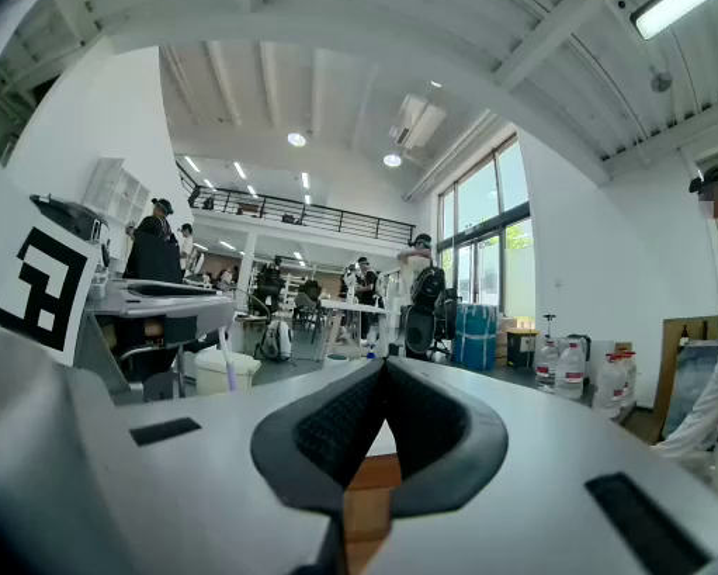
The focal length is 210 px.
[INFO] the point at [540, 145] depth estimate: 2.15 m.
[INFO] the point at [370, 189] depth estimate: 6.47 m.
[INFO] the point at [218, 132] depth estimate: 5.43 m.
[INFO] the point at [364, 115] depth estimate: 4.70 m.
